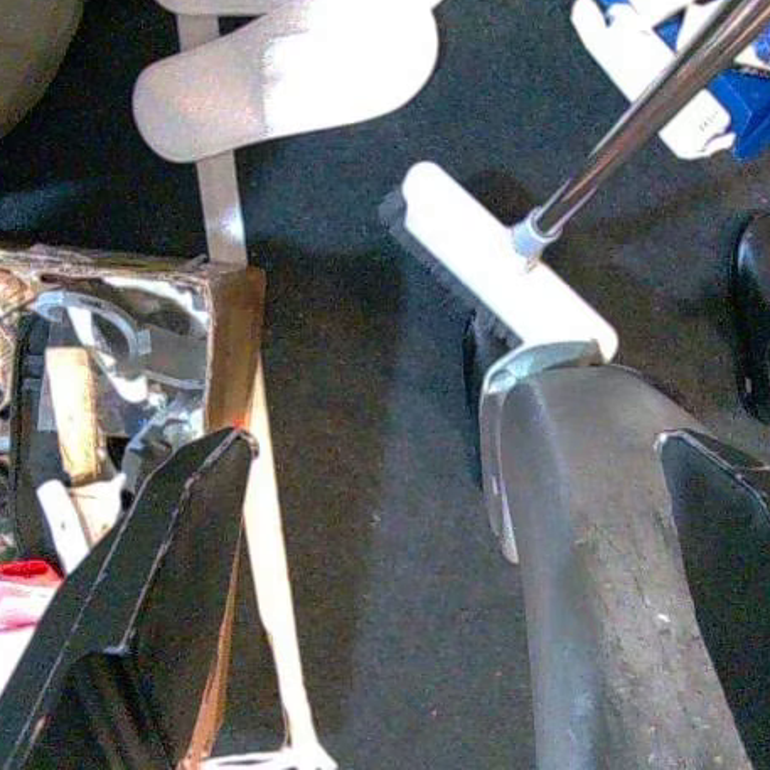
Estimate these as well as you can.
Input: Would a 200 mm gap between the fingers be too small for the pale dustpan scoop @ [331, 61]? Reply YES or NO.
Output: NO
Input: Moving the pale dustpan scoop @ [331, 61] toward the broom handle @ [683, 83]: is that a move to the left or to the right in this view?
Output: right
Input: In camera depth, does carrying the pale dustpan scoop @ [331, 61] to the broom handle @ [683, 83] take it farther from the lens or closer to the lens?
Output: closer
